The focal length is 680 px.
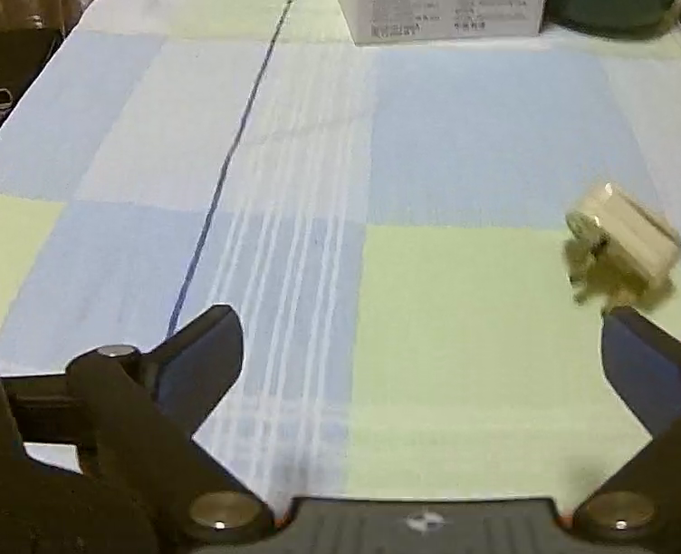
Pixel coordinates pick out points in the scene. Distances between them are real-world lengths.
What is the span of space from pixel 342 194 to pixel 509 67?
16.2 cm

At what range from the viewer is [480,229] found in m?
0.30

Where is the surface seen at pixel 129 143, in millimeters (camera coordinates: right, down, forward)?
(-114, -68, 347)

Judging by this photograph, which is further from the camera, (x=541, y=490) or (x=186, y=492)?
(x=541, y=490)

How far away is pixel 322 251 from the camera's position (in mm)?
295

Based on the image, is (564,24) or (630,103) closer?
(630,103)

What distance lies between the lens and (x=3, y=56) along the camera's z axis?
1302 millimetres

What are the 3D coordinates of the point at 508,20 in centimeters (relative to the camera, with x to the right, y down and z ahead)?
(11.2, -17.1, 41.9)

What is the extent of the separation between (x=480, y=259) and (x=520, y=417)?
0.264 ft

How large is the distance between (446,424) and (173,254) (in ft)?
0.46

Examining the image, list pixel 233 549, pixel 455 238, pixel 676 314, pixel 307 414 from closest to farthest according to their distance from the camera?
pixel 233 549
pixel 307 414
pixel 676 314
pixel 455 238

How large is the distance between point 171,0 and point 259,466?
1.229 feet

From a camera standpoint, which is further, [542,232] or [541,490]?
[542,232]

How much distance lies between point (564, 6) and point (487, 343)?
290mm

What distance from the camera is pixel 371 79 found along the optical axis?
391mm

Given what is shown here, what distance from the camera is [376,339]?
26.2 centimetres

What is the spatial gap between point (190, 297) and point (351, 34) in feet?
0.78

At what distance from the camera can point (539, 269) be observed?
285mm

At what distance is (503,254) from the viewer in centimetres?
29.2

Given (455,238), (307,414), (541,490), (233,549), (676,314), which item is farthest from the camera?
(455,238)

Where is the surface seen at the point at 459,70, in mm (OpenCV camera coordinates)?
(73, -127, 399)

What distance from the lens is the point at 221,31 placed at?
1.416 feet

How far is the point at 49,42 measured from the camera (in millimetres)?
1353
